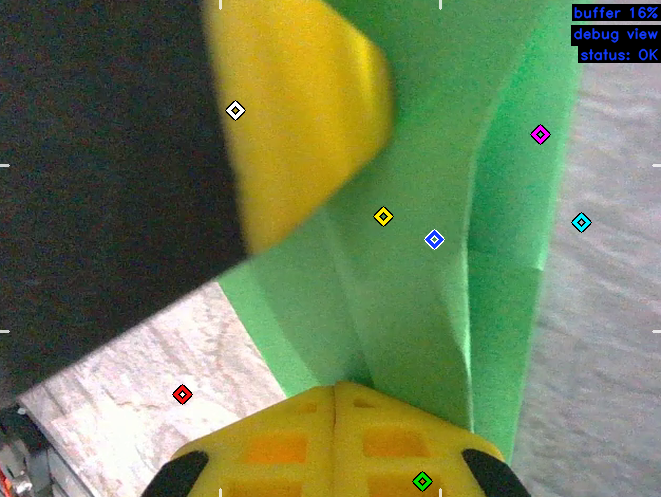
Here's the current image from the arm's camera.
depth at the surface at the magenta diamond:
6.2 cm.
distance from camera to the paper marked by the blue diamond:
7.1 cm.
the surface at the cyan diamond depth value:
6.2 cm.
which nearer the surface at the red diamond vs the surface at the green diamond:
The surface at the green diamond.
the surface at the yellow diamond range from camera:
7.4 cm.
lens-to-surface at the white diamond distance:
4.6 cm.
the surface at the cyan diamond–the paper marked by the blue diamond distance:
2.2 cm.
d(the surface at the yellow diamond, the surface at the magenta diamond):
2.8 cm.
